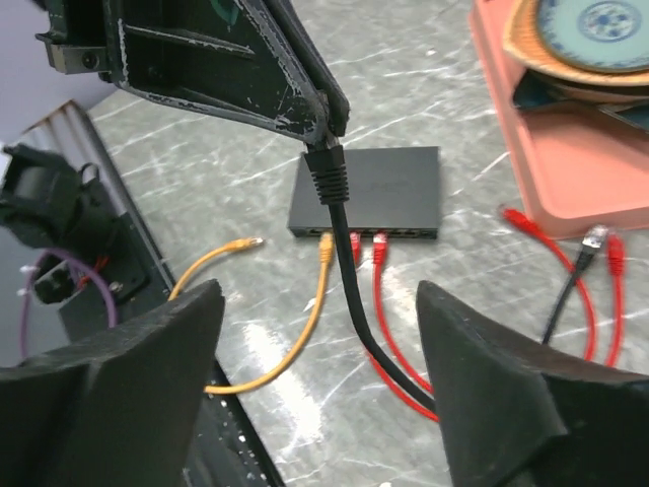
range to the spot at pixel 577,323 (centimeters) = 35.3
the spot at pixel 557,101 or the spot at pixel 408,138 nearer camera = spot at pixel 557,101
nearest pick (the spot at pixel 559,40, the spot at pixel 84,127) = spot at pixel 559,40
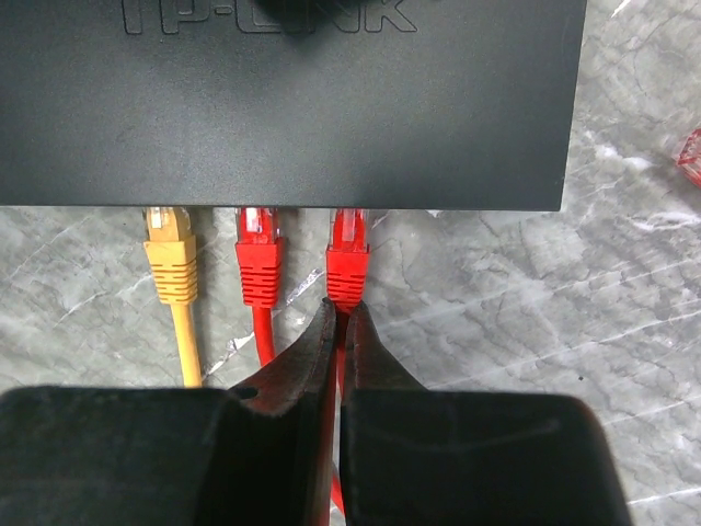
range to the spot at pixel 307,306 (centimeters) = 15.3
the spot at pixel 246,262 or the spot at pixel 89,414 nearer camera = spot at pixel 89,414
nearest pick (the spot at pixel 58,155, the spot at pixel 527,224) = spot at pixel 58,155
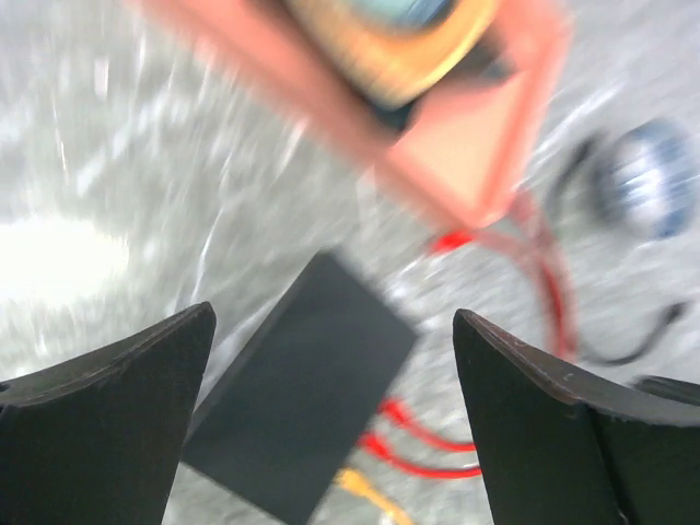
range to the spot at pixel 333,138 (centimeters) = 31.7
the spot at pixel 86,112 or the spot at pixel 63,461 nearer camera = spot at pixel 63,461
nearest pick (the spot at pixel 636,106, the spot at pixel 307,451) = spot at pixel 307,451
